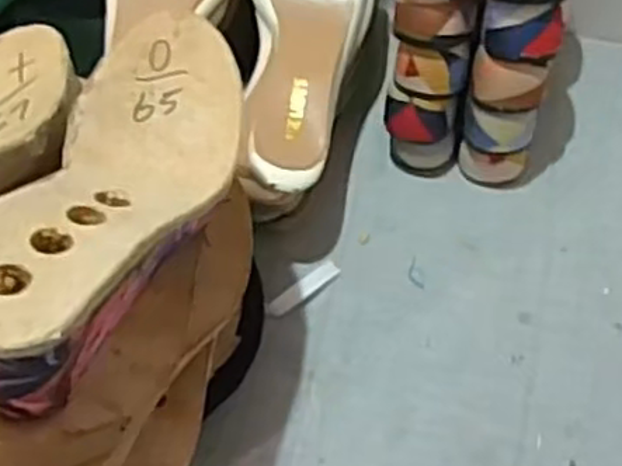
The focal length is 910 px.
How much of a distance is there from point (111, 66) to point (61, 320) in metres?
0.201

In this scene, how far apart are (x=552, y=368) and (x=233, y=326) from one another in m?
0.224

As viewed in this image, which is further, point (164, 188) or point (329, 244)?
point (329, 244)

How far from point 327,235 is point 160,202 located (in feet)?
0.918

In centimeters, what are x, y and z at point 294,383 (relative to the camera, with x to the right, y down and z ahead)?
(-1.2, 10.5, 63.2)

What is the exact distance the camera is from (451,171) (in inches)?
27.52

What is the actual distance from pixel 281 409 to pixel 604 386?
22.4 centimetres

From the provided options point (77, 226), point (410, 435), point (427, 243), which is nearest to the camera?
point (77, 226)

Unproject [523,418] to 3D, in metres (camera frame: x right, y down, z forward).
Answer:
(0.144, 0.126, 0.612)

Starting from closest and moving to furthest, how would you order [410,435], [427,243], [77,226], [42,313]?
1. [42,313]
2. [77,226]
3. [410,435]
4. [427,243]

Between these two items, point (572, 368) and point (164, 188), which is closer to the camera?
point (164, 188)

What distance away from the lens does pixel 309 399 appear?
0.628 meters

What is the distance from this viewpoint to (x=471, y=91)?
642 millimetres

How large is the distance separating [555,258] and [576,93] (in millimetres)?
148

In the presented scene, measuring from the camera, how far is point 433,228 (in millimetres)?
681

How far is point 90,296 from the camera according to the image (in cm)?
32.7

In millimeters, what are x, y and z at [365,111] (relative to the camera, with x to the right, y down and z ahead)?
(44, -96, 725)

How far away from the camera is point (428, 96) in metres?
0.636

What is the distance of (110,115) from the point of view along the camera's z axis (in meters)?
0.459

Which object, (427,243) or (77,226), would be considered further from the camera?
(427,243)

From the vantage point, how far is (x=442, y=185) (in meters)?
0.696

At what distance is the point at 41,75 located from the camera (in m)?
0.489

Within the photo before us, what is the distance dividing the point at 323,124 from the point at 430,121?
3.54 inches
